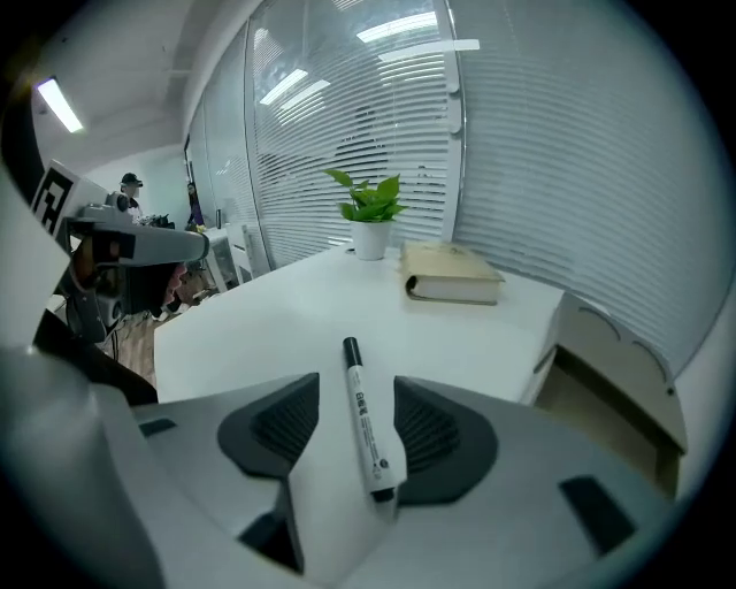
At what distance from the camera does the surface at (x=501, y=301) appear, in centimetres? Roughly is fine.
Around 26 centimetres.

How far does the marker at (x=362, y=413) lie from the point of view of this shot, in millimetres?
Estimated at 121 millimetres.

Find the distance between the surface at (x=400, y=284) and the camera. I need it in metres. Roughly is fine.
The depth is 0.32 metres.

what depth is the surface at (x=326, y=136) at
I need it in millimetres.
Estimated at 490 millimetres.

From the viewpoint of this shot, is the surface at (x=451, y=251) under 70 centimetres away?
yes

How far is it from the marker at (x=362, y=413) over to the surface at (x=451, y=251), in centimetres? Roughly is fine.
About 35 centimetres.

